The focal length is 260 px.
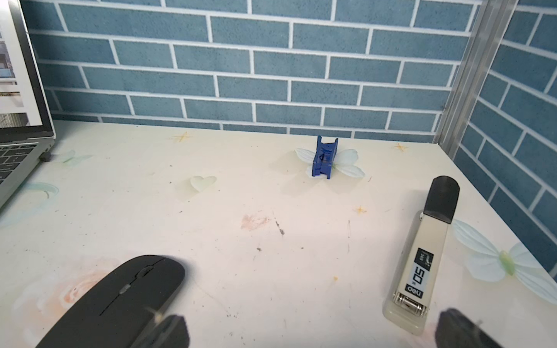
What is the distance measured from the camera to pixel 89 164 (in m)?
0.390

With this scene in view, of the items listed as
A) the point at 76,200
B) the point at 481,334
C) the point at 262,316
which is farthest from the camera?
the point at 76,200

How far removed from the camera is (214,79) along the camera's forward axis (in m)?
0.465

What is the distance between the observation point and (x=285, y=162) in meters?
0.406

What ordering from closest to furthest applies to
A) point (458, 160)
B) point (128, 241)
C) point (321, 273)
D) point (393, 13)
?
point (321, 273) → point (128, 241) → point (393, 13) → point (458, 160)

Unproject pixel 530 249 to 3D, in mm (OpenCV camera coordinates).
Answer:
(329, 92, 309)

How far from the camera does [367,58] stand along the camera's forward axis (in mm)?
420

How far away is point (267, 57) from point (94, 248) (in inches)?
13.33

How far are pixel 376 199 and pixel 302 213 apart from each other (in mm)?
105

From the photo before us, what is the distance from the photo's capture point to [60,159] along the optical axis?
0.397m

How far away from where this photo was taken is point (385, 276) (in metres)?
0.244

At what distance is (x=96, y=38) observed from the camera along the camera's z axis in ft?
1.469

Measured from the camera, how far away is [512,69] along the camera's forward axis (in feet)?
1.137

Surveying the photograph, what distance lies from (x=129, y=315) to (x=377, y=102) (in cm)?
44.1

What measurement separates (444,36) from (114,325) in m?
0.537

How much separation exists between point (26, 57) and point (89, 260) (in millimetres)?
328

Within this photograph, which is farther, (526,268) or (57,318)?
(526,268)

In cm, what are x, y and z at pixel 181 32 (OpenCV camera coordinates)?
(-15.2, -21.1, 43.1)

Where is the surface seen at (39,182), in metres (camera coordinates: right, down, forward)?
(-0.292, 0.010, 0.353)

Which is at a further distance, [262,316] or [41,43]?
[41,43]

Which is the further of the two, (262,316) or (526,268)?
(526,268)

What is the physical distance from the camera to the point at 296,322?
0.212 m

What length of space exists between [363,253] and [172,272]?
18.4 cm
